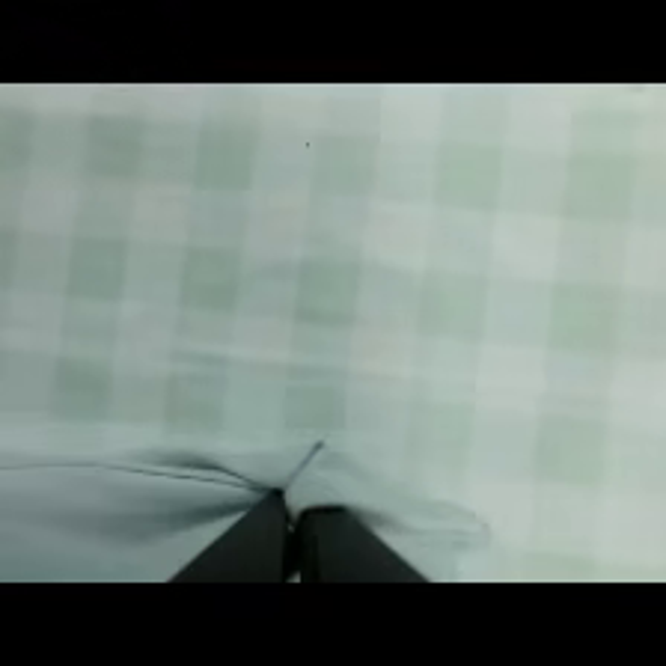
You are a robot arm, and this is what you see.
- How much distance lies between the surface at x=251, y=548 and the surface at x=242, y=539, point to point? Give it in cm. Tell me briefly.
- Roughly 0.6 cm in a straight line.
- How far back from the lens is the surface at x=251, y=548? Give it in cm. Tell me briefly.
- About 14.8 cm from the camera.
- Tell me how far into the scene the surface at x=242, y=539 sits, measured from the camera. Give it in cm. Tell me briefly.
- 15.3 cm, roughly.
